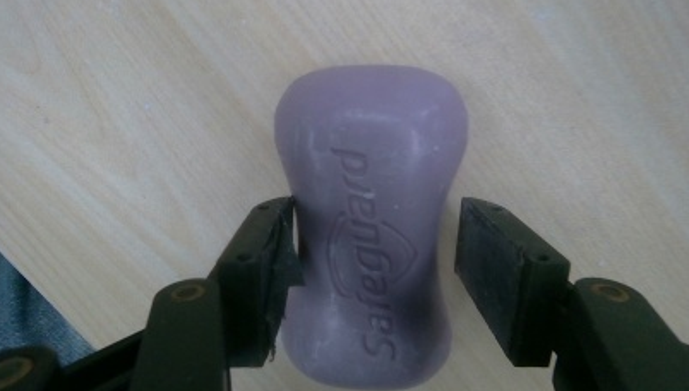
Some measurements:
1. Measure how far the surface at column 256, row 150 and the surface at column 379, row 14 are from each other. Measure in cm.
around 5.9 centimetres
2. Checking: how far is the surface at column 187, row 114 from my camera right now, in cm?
around 12.7 centimetres
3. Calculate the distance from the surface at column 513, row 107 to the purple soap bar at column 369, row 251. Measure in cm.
around 7.4 centimetres
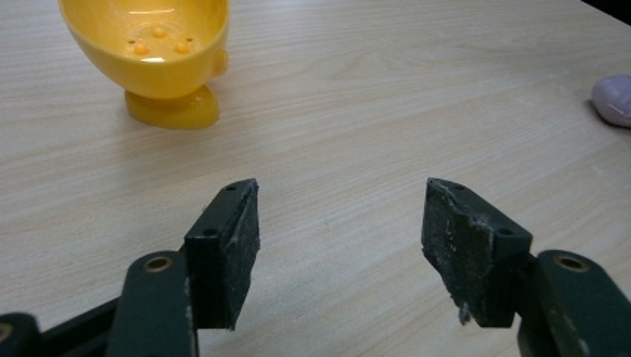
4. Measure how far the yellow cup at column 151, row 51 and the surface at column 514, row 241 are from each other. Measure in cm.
around 20.0 centimetres
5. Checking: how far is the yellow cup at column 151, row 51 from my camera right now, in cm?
around 18.5 centimetres
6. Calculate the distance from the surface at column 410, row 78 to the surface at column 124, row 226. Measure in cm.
around 23.8 centimetres
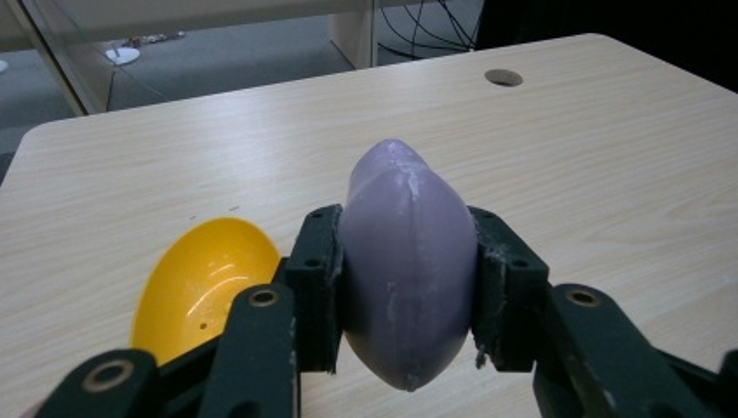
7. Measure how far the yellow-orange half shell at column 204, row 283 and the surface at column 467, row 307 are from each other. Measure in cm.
around 19.3 centimetres
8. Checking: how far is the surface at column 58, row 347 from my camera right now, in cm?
around 23.1 centimetres
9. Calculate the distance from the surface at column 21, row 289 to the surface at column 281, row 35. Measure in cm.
around 258.9 centimetres
